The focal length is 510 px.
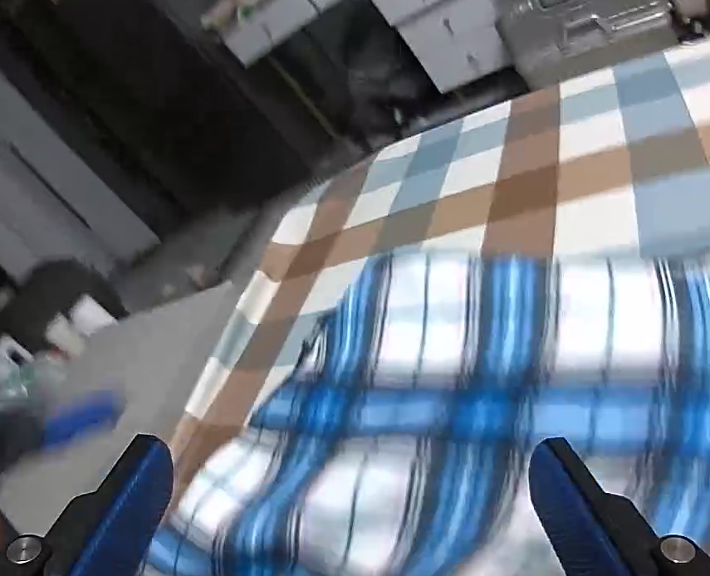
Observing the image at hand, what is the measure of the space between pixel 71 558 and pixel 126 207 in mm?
2752

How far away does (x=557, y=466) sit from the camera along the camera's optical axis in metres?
0.093

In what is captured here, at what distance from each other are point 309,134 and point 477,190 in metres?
1.571

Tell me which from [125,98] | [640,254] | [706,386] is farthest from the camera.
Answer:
[125,98]

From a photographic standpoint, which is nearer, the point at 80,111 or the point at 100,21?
the point at 100,21

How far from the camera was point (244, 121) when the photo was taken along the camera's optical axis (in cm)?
179.8

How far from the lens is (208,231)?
2.263 m

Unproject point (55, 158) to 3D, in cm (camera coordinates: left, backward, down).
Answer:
(162.1, -236.5, -70.5)

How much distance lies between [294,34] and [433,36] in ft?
1.737

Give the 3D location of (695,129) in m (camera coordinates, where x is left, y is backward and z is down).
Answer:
(-0.240, -0.290, -0.112)

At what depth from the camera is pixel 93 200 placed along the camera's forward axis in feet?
8.218

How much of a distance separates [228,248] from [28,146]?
153.1 centimetres

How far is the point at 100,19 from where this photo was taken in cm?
160.6

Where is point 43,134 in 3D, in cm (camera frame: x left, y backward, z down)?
(165.8, -227.3, -82.8)

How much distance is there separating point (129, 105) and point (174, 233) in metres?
0.772

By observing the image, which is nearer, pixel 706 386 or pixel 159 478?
pixel 159 478

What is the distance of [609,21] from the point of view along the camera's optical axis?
95.6 centimetres

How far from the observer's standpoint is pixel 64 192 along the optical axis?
2529 mm

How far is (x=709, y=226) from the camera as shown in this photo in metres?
0.234

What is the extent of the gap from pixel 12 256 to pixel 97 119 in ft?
3.699

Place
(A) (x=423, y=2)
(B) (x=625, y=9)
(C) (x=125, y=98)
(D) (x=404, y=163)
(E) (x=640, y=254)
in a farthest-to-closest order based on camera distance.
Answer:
(C) (x=125, y=98)
(A) (x=423, y=2)
(B) (x=625, y=9)
(D) (x=404, y=163)
(E) (x=640, y=254)

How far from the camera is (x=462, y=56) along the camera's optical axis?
137.5cm

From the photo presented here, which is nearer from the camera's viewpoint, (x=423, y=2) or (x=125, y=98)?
(x=423, y=2)
